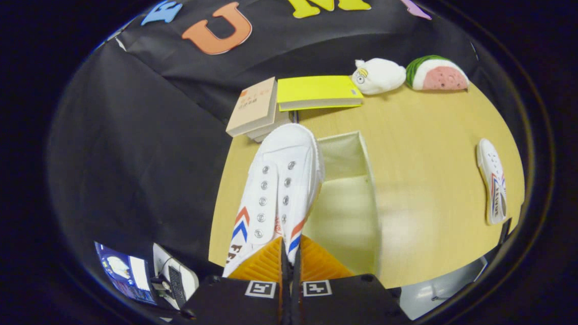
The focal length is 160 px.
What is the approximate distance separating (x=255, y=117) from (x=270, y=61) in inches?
15.18

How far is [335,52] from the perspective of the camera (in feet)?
1.65

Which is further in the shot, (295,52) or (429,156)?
(295,52)

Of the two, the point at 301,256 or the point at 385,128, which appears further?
the point at 385,128

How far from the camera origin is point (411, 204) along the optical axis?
266mm

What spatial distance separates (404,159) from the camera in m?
0.33

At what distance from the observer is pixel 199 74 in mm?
618

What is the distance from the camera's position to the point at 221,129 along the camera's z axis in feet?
3.09

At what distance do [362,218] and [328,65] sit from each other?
0.67 metres

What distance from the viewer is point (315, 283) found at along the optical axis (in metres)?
0.06

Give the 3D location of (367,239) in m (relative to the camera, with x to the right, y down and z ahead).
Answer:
(0.165, 0.183, 0.277)

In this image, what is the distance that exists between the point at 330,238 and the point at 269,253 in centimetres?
26.5

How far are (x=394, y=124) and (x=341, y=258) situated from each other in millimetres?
419

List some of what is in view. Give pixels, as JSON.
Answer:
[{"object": "lit screen", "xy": [124, 274]}, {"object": "light wooden table", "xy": [434, 135]}]

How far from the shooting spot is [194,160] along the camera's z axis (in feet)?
2.62

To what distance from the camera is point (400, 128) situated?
1.198 feet

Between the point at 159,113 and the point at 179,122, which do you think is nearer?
the point at 159,113

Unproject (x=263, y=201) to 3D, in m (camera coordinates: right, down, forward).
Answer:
(-0.023, 0.041, 0.145)
